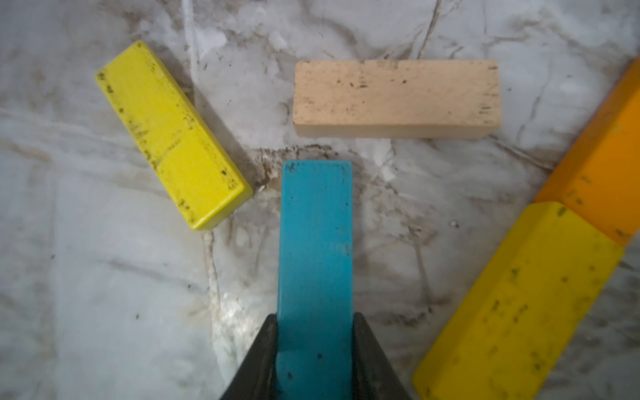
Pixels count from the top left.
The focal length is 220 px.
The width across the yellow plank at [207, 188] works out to 3.0cm.
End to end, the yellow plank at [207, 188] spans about 9.3cm.
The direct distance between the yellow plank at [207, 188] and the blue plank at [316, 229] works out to 5.1cm.
